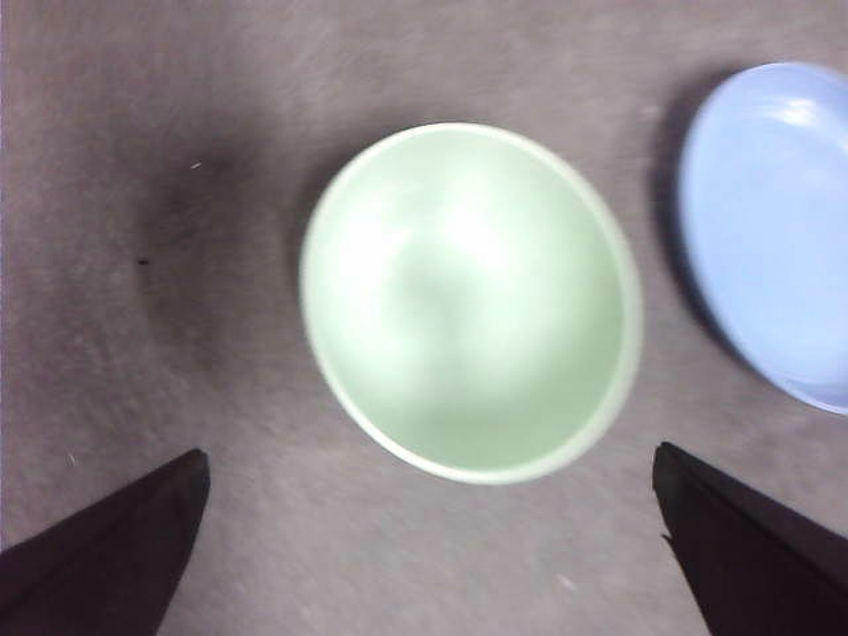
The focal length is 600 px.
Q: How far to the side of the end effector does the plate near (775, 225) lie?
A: 196 millimeters right.
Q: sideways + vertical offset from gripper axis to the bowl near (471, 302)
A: 17 millimeters right and 23 millimeters down.
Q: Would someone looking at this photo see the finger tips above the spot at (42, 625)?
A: Yes.
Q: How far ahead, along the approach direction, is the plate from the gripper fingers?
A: 240 millimeters.
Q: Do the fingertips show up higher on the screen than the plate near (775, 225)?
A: No.
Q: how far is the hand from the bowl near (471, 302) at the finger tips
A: 171 millimeters.
